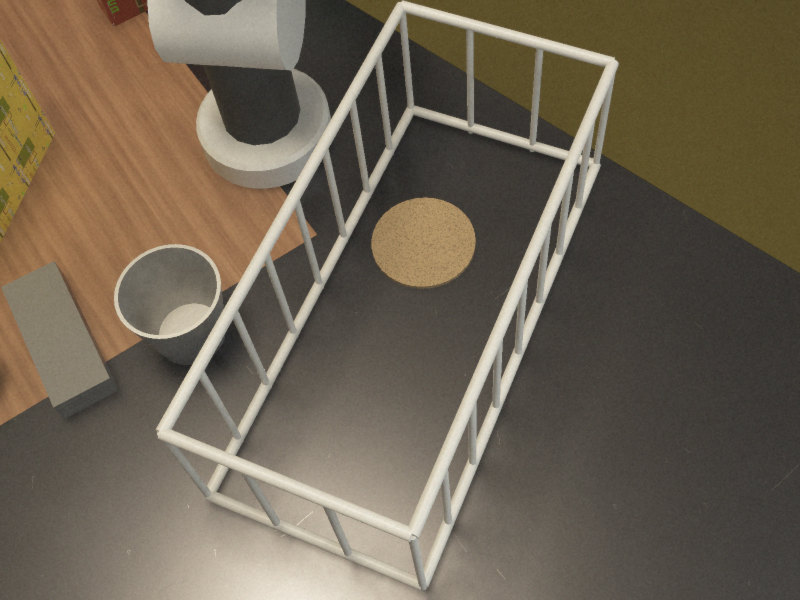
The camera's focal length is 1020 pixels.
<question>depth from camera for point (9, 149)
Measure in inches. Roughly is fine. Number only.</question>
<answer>36</answer>
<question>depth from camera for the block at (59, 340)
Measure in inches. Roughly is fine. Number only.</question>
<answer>33</answer>
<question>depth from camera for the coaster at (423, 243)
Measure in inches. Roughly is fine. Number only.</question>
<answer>35</answer>
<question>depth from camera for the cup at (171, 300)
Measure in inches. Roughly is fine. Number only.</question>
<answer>34</answer>
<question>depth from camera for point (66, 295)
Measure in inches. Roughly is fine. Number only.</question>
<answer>34</answer>
